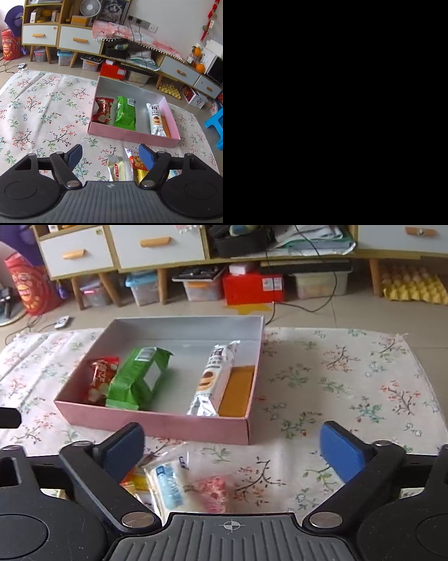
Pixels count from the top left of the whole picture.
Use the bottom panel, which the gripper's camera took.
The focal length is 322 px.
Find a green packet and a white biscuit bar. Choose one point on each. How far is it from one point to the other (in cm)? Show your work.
Green packet: at (140, 376), depth ≈ 38.1 cm
White biscuit bar: at (214, 378), depth ≈ 38.0 cm
Offset in the image plane ≈ 9.1 cm
Depth offset = 38.1 − 38.0 = 0.1 cm
Straight-line distance = √(offset in the image plane² + depth offset²) = √(9.1² + 0.1²) = 9.1 cm
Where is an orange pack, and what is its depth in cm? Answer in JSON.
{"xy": [239, 390], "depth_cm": 38.9}
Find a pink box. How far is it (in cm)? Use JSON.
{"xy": [155, 423], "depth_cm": 33.9}
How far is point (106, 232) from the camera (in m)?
1.115
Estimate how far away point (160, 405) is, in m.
0.398
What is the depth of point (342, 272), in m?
1.101
